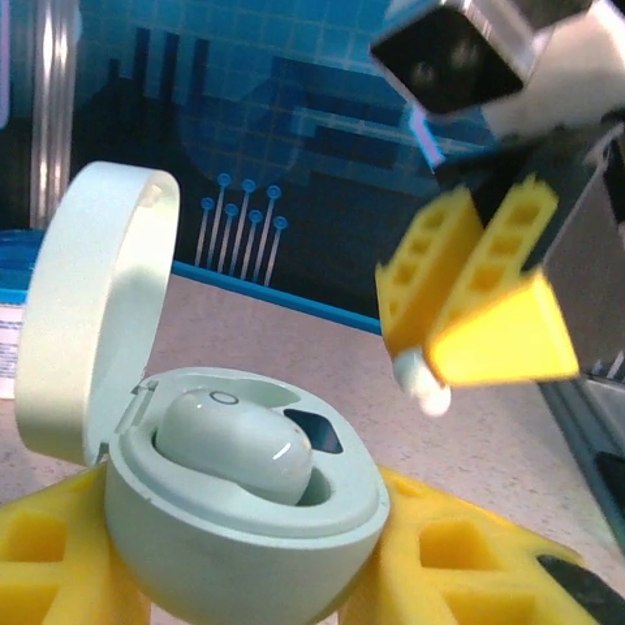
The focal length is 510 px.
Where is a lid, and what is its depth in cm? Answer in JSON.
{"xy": [103, 266], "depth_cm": 6.7}
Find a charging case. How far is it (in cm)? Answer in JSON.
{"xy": [219, 554], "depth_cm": 5.4}
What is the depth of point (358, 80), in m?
0.62
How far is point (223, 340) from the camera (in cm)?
54.5
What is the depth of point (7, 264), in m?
0.35
